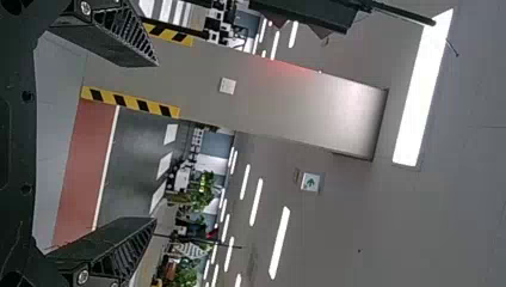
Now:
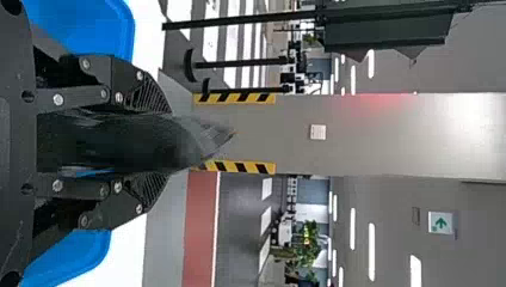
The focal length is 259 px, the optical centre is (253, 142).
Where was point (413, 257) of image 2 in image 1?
[285, 208]
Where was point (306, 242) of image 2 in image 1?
[201, 189]
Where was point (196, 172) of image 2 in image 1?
[90, 102]
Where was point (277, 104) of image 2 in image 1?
[193, 48]
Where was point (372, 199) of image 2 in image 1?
[266, 158]
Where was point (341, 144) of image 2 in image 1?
[247, 102]
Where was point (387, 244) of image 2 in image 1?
[269, 196]
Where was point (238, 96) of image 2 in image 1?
[151, 28]
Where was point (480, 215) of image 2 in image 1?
[337, 179]
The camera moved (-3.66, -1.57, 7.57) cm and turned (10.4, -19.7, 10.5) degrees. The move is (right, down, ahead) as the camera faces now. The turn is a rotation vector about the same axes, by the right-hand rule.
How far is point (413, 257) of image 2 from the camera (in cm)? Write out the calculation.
Match in image 1: (285, 208)
Lens distortion: small
Corrected for the turn = (285, 208) rotated by (-10.4, 19.7, -10.5) degrees = (409, 256)
Disparity in x = 409 - 413 = -4 px, too small to triangulate
Depth ~ 375.4 cm
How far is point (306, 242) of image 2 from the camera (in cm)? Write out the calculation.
Match in image 1: (201, 189)
Lens distortion: small
Corrected for the turn = (201, 189) rotated by (-10.4, 19.7, -10.5) degrees = (305, 241)
Disparity in x = 305 - 306 = -1 px, too small to triangulate
Depth ~ 893.4 cm
